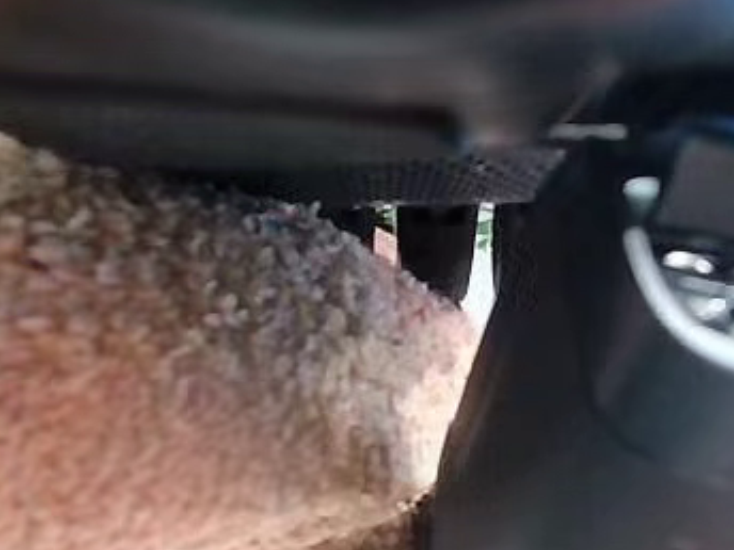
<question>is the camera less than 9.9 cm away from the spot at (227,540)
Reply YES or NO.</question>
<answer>YES</answer>
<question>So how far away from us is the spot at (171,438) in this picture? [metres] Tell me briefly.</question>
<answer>Seen from the camera, the spot at (171,438) lies at a depth of 0.072 m.</answer>
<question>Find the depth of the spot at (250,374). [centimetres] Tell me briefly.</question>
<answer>Measured from the camera, the spot at (250,374) is 7.4 cm away.</answer>
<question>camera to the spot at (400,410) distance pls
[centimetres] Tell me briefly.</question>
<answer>The spot at (400,410) is at a depth of 8.1 cm.</answer>
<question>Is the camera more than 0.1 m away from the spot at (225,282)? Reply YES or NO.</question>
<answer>NO</answer>
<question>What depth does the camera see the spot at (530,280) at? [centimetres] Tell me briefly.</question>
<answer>From the lens, the spot at (530,280) is about 6.4 cm away.</answer>
